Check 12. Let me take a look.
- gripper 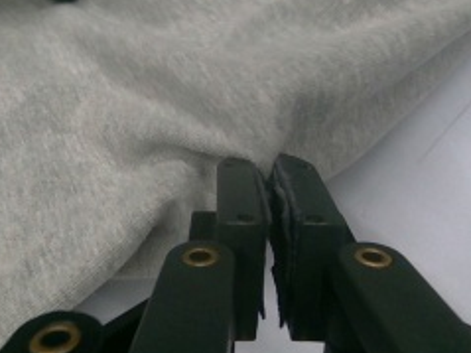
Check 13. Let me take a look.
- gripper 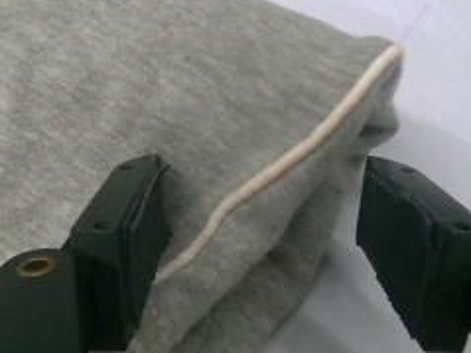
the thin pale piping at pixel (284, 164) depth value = 8.8 cm
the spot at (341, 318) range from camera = 10.8 cm
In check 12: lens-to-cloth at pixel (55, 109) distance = 16.8 cm
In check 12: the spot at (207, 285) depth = 6.7 cm
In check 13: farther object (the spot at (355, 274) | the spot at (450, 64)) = The spot at (450, 64)
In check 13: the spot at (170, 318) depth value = 8.7 cm
